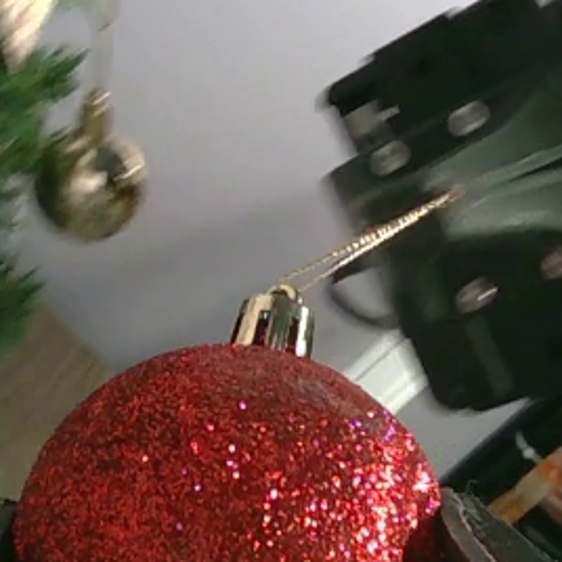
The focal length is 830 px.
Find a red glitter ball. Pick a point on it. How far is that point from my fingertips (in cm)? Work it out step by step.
Where the fingertips would meet: pixel (227, 548), depth ≈ 9.5 cm
Red glitter ball: pixel (225, 529), depth ≈ 7.3 cm
Forward = object depth − fingertip depth = 7.3 − 9.5 = -2.2 cm
Right of the fingertips ≈ 0.0 cm
Down from the fingertips ≈ -1.0 cm
Total distance = √(forward² + right² + down²) = √((-2.2)² + 0.0² + (-1.0)²) = 2.4 cm
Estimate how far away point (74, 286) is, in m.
0.88
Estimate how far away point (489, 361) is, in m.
0.21
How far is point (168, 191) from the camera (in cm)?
84.0
